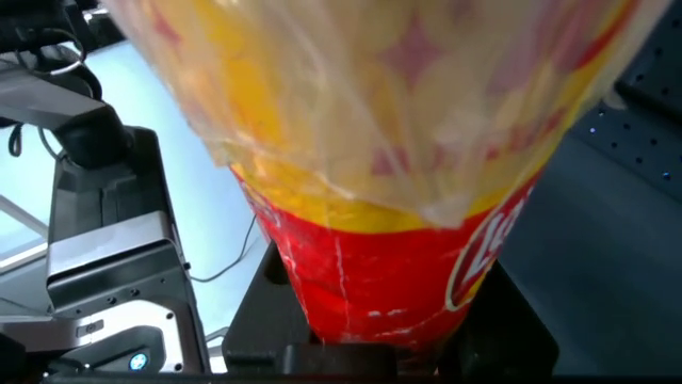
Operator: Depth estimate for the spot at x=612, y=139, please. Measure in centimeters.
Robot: 34 centimeters
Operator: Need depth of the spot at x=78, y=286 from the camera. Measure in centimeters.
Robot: 42 centimeters
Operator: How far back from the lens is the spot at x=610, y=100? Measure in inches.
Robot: 13 inches
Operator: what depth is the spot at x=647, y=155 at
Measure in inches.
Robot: 12 inches
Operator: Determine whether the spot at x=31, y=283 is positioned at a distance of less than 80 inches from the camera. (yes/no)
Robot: yes
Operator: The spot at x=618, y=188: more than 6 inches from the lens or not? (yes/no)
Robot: yes
